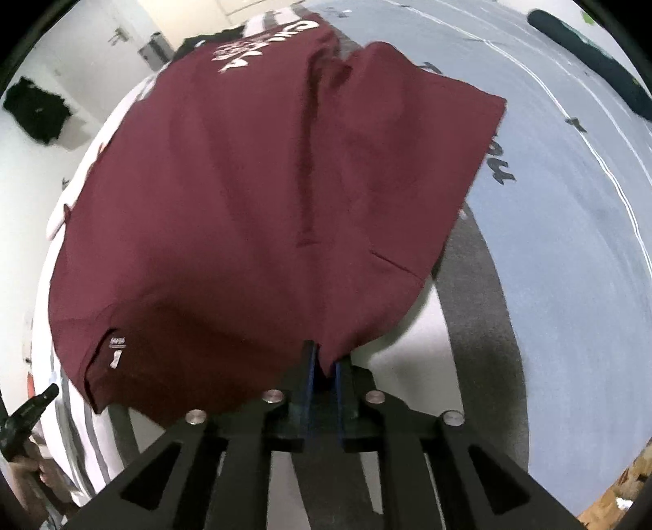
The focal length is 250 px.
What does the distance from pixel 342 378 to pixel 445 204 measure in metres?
0.098

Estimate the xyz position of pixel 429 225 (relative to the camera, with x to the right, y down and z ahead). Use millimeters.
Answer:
(51, -28, 117)

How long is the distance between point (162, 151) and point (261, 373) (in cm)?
18.1

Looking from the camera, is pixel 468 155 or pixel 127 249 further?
pixel 127 249

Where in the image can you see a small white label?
[115,362]

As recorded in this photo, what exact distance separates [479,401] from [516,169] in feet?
0.561

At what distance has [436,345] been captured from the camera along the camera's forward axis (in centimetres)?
12.2

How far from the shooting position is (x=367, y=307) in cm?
10.9

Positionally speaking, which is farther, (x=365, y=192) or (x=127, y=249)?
(x=127, y=249)

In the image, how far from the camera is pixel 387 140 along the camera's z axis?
0.121m

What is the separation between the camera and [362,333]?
0.107 metres

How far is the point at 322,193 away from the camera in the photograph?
0.128 m

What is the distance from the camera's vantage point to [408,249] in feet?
0.378

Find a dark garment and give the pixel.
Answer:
[590,53]

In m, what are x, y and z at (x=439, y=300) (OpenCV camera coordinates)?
(0.062, 0.010, 0.129)

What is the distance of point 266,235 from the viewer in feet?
0.424

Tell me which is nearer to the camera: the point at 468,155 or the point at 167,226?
the point at 468,155

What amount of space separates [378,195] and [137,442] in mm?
257

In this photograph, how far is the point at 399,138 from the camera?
121 millimetres
